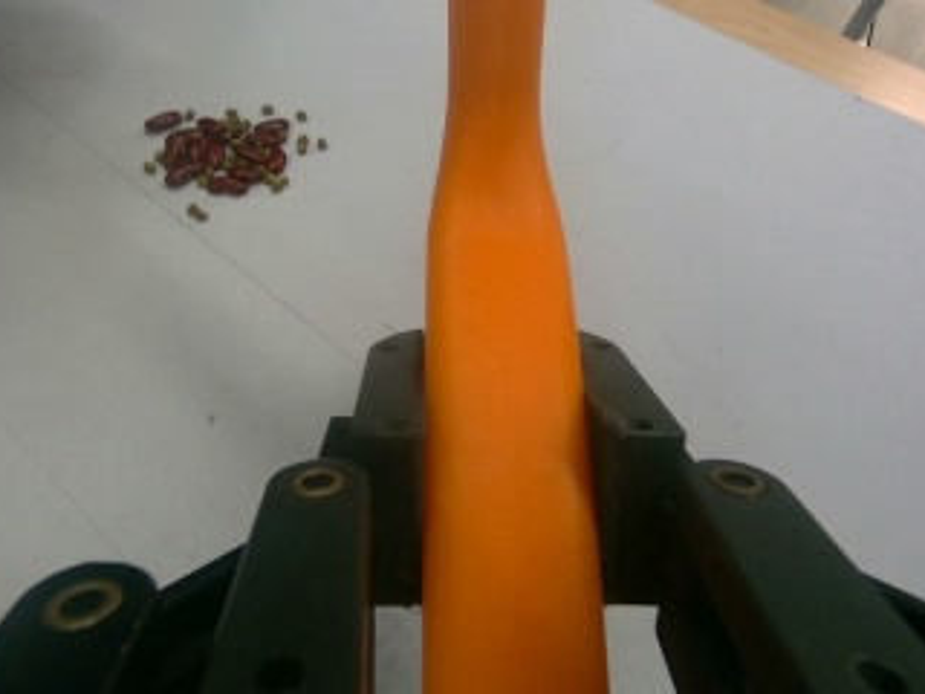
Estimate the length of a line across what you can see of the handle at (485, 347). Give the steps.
Physical size ≈ 2.2 cm
Edge pixels: (426, 347), (576, 347)
Size in the image = 576 − 426 = 150 px
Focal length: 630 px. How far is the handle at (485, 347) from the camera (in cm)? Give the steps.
Depth = focal length × physical size / size in the image = 630 × 2.2 / 150 = 9.2 cm
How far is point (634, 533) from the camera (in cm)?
7.8
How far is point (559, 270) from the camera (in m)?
0.102
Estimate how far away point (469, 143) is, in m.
0.116
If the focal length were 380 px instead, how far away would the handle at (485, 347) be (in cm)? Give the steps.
Depth = focal length × physical size / size in the image = 380 × 2.2 / 150 = 5.6 cm
